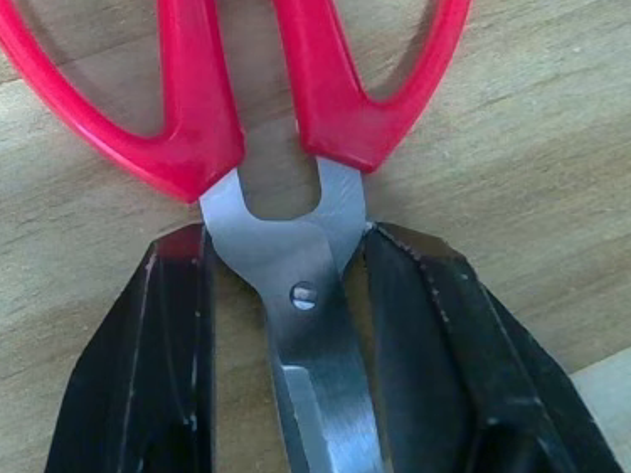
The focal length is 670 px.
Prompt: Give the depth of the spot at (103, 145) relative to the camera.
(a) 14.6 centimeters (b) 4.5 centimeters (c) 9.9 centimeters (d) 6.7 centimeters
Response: (c)

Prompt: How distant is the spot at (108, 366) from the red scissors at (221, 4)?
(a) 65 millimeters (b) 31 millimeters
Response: (a)

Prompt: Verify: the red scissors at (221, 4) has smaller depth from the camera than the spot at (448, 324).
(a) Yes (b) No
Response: (b)

